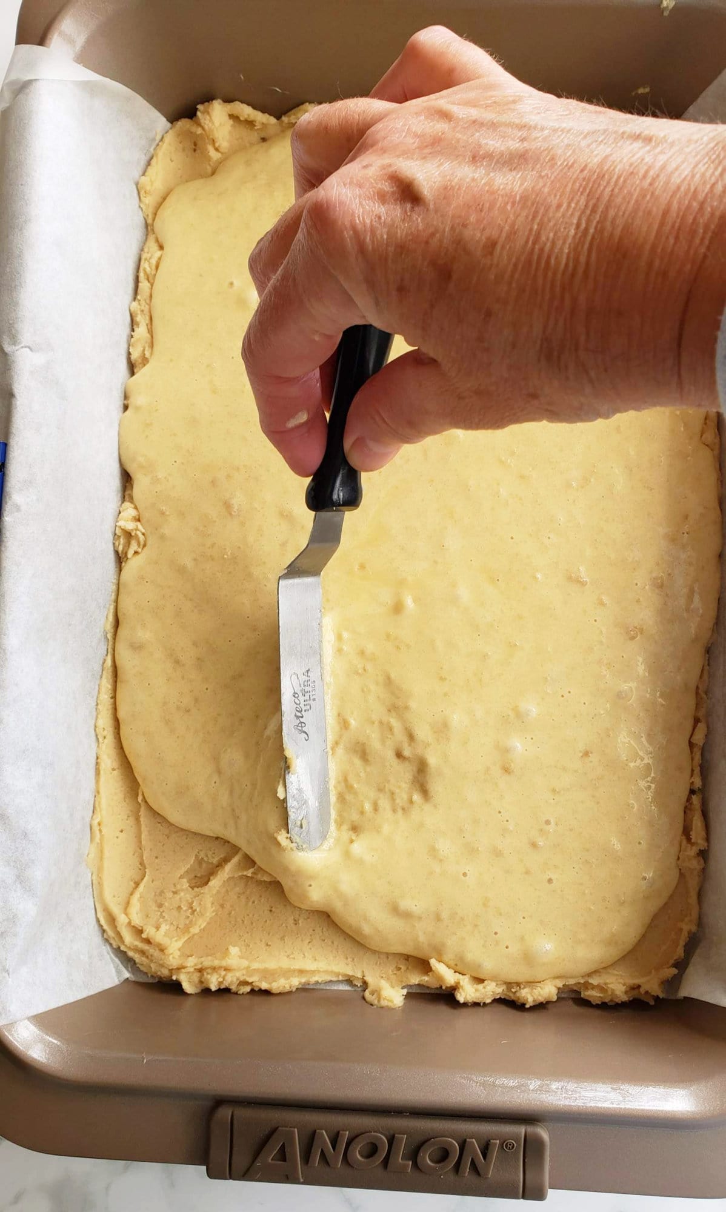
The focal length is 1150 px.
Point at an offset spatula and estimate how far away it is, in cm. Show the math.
Location: (306, 601)
Edge pixels: (296, 845), (350, 328)
Span in the image = √((350 − 296)² + (845 − 328)²) = 520 px
Real span ≈ 18.0 cm
Distance = focal length × real span ÷ span in the image = 1150 × 18.0 ÷ 520 = 39.8 cm
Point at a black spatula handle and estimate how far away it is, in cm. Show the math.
Location: (346, 384)
Edge pixels: (325, 510), (366, 323)
Span in the image = √((366 − 325)² + (510 − 323)²) = 191 px
Real span ≈ 5.8 cm
Distance = focal length × real span ÷ span in the image = 1150 × 5.8 ÷ 191 = 34.9 cm
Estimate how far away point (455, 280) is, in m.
0.269
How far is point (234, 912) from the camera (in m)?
0.427
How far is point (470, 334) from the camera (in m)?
0.274
